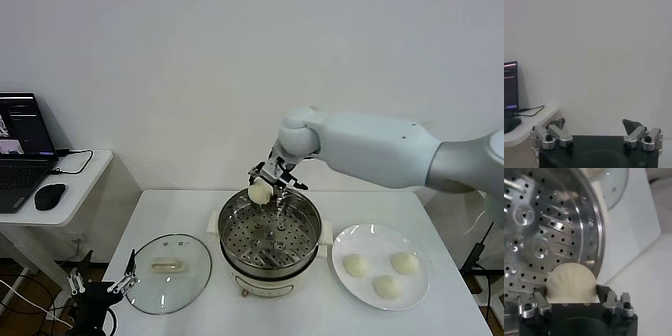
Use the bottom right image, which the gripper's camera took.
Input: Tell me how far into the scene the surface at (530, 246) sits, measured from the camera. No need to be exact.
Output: Approximately 11 inches
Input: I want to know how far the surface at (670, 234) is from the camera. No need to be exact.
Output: Approximately 28 inches
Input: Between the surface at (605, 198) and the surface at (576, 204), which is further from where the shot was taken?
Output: The surface at (605, 198)
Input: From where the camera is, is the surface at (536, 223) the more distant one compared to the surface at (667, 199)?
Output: No
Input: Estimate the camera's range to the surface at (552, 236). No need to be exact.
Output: Approximately 12 inches
